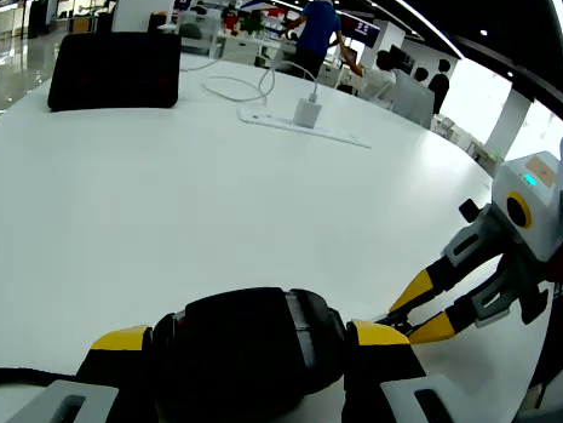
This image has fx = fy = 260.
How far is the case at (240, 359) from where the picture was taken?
7.0 cm
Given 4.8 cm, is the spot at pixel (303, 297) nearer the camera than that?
no
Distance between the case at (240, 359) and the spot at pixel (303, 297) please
3.0 cm
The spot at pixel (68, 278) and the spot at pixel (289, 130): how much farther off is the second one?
31.5 cm
